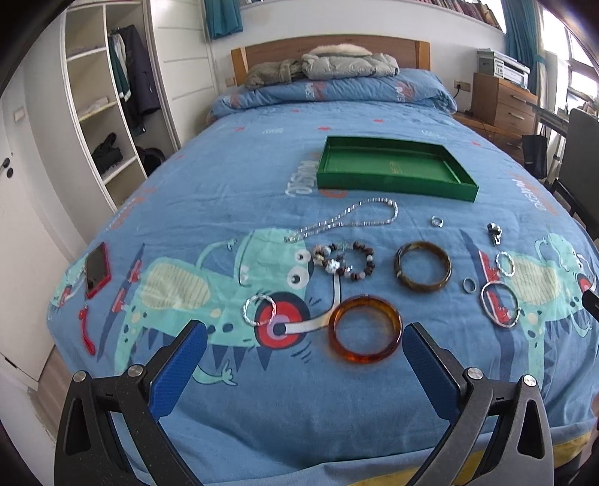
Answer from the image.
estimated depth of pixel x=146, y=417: 4cm.
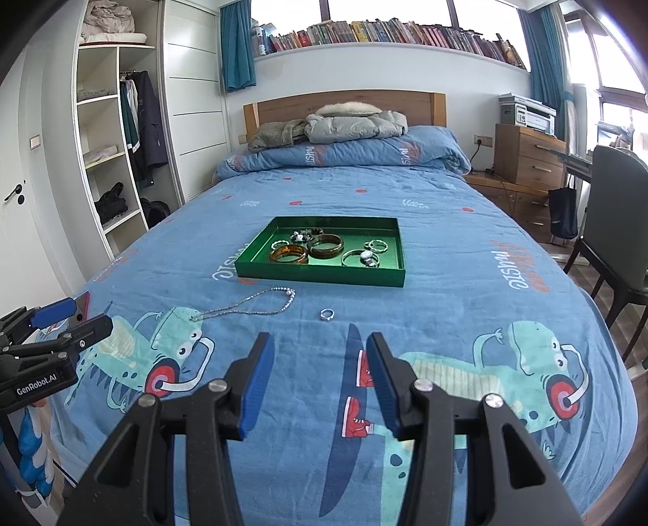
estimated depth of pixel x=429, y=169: 122cm.
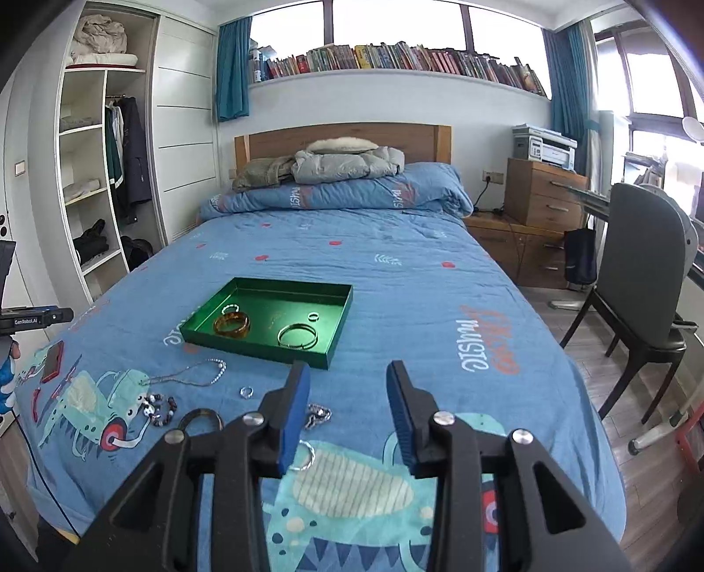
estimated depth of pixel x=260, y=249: 89cm.
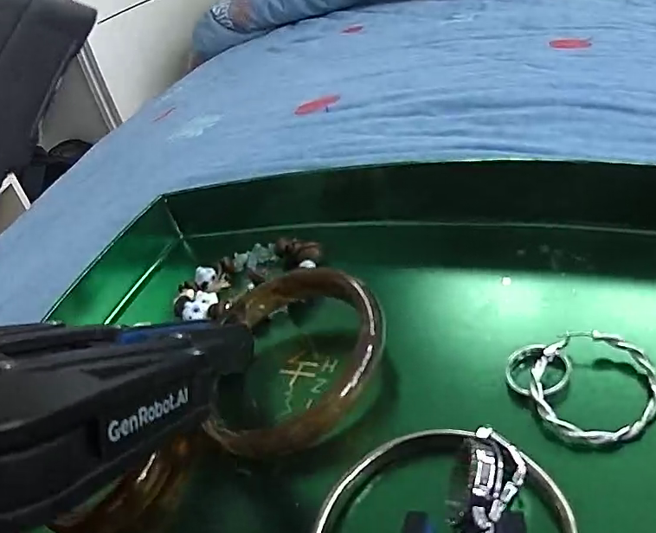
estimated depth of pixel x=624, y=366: 14cm.
